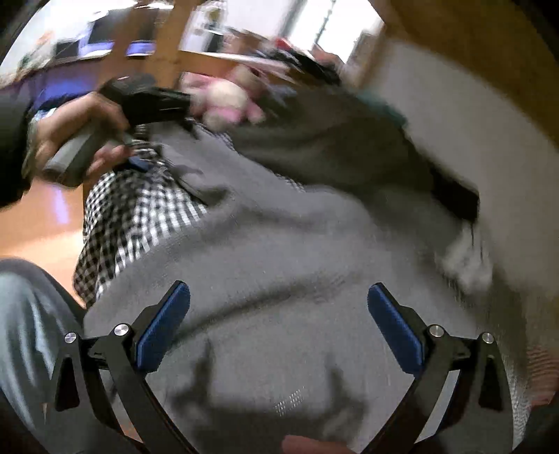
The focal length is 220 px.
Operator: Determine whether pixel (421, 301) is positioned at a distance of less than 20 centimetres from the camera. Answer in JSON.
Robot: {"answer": false}
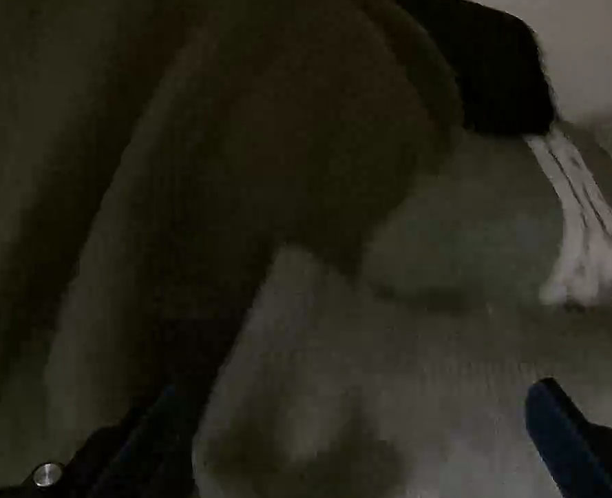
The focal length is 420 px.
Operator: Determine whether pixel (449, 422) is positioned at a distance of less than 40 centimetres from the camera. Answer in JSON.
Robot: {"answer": true}
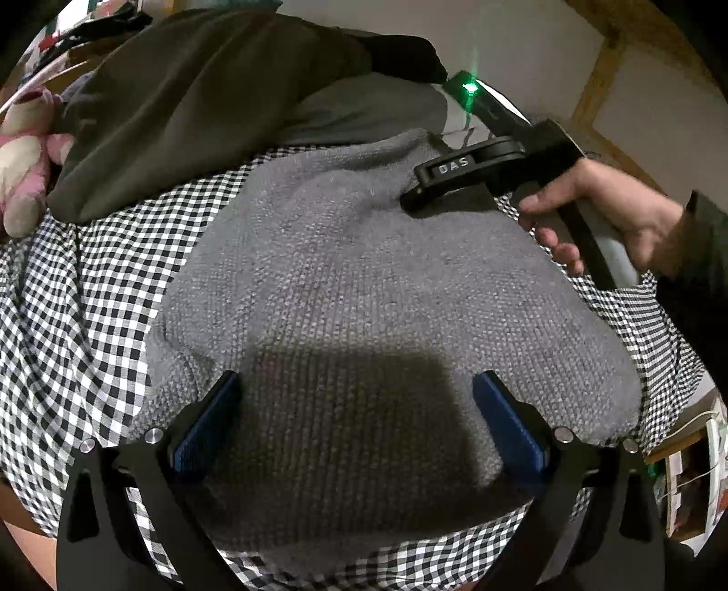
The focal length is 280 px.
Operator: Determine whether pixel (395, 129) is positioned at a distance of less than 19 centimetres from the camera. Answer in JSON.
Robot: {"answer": false}
